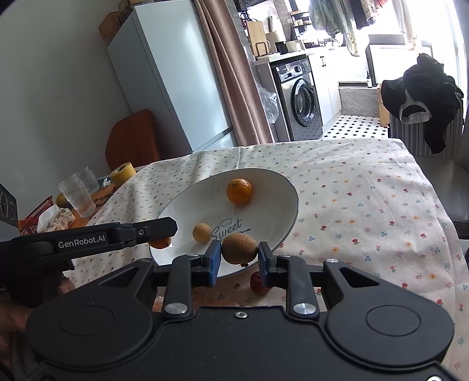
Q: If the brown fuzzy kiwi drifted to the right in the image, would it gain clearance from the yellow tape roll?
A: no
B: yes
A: B
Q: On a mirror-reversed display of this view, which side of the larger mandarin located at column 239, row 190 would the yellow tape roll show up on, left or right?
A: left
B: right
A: B
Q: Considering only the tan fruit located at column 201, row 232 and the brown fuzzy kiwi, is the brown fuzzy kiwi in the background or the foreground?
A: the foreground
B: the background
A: A
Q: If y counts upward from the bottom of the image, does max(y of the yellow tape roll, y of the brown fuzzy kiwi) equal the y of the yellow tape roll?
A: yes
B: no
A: A
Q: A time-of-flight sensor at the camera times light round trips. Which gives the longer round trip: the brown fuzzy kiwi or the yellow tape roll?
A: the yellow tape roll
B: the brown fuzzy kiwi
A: A
